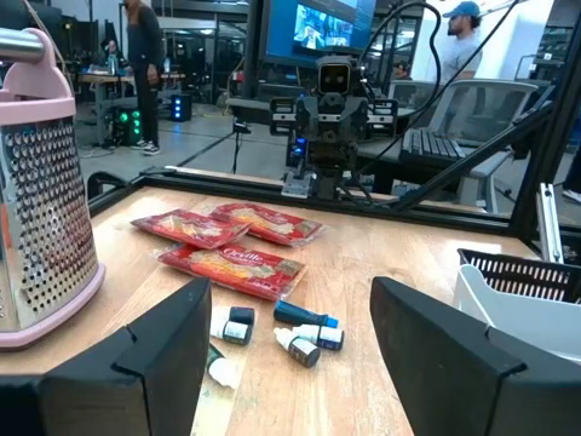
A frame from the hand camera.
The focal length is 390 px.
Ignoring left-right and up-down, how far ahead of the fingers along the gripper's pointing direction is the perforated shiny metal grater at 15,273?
18 cm

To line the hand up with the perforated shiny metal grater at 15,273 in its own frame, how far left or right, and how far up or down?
Left 20 cm, down 9 cm

